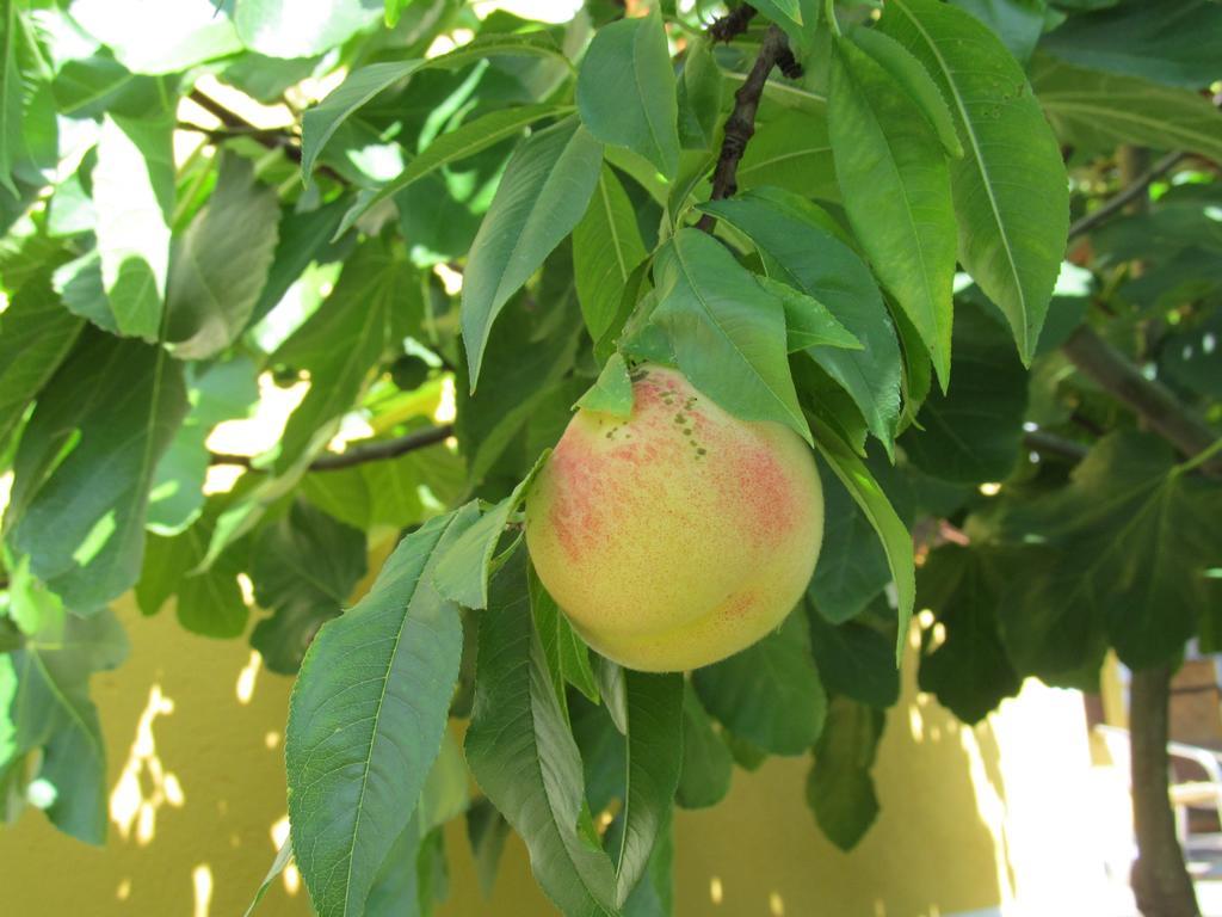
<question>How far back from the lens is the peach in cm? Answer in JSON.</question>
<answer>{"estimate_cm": 49}</answer>
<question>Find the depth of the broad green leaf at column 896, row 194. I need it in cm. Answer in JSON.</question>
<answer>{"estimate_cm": 51}</answer>
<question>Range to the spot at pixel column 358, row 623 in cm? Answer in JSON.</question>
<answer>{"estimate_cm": 48}</answer>
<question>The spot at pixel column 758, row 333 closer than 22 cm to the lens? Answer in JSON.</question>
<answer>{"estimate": false}</answer>
